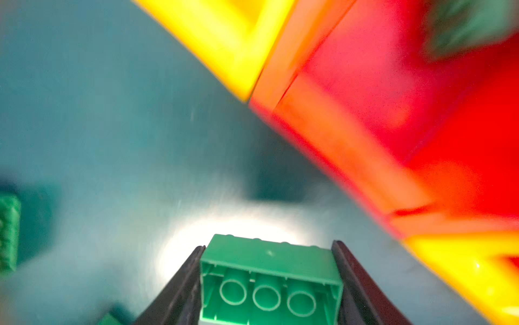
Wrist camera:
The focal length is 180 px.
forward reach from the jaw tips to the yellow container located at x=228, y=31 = 49 mm
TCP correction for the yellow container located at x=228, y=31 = left 15 mm; up 98 mm
